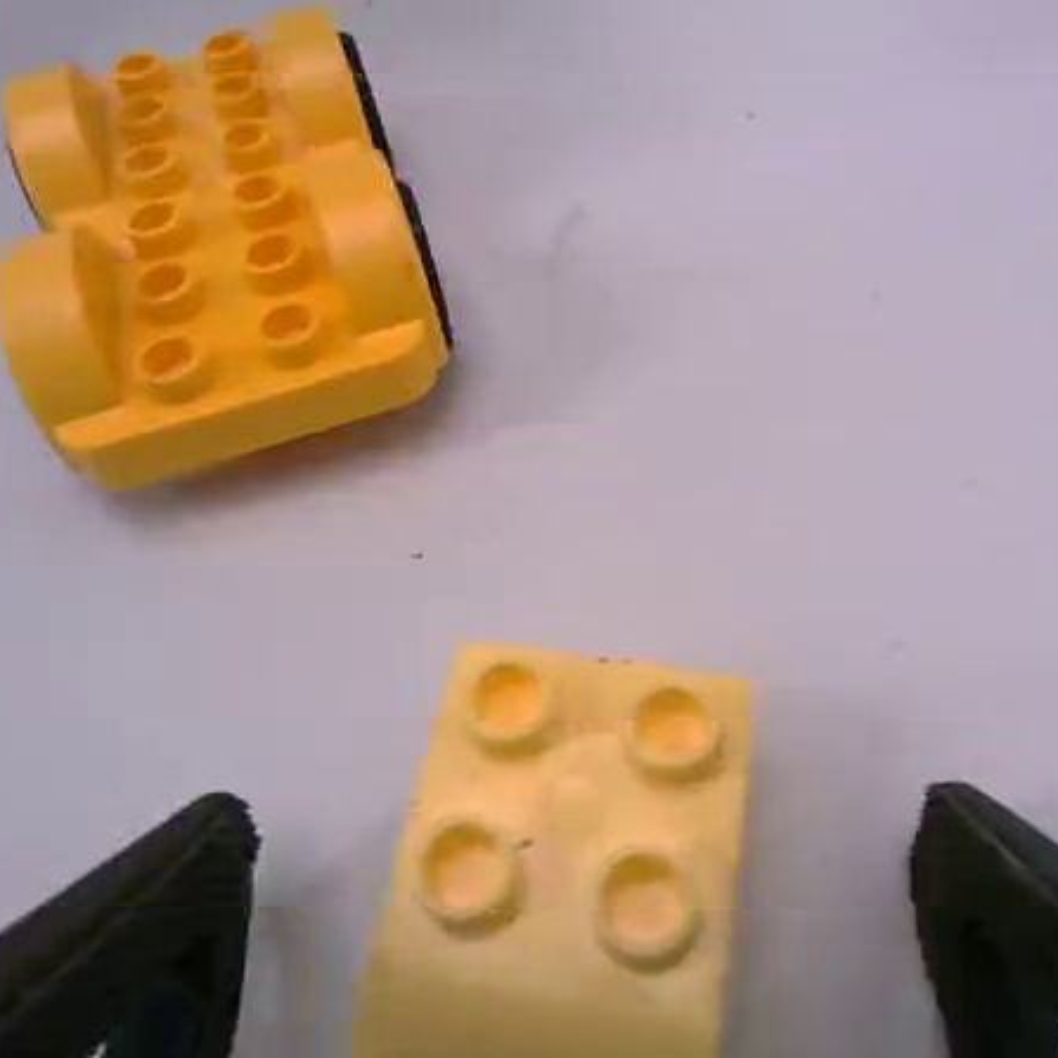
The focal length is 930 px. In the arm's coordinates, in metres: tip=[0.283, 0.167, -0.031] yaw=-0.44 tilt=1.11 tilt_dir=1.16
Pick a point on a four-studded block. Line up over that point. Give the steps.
Four-studded block: pixel (571, 822)
Spot straight below the gripper: (589, 841)
Gap right in the picture ≈ 0.000 m
Gap up in the picture ≈ -0.001 m
Picture right, in the arm's axes = (cos(yaw), sin(yaw)) = (cos(-0.44), sin(-0.44)) = (0.905, -0.426)
Picture up, in the arm's axes = (-sin(yaw), cos(yaw)) = (0.426, 0.905)
Move = gap right × picture right + gap up × picture up = 0.000 × (0.905, -0.426) + (-0.001) × (0.426, 0.905) = (0.000, -0.001) m
Target = tip + move = (0.283, 0.167) + (0.000, -0.001) = (0.283, 0.166) m
Distance to move = √(0.000² + (-0.001)²) = 0.001 m
Lined up before the move (within 0.02 m)? 0.001 < 0.02, so yes
